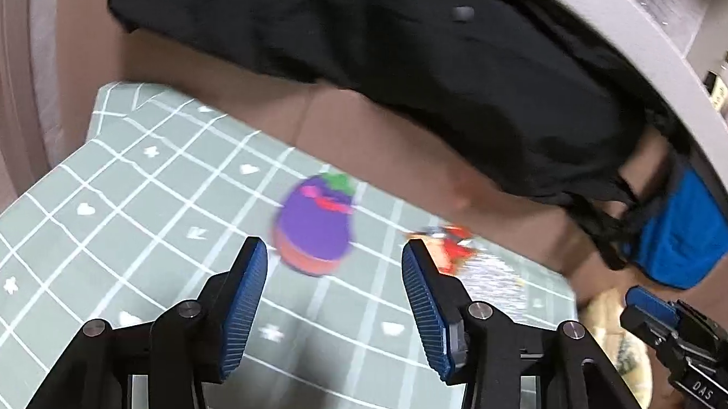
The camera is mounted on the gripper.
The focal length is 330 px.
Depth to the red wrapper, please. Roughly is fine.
Roughly 14 inches.

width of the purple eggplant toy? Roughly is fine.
Roughly 3 inches.

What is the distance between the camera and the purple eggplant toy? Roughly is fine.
Roughly 11 inches.

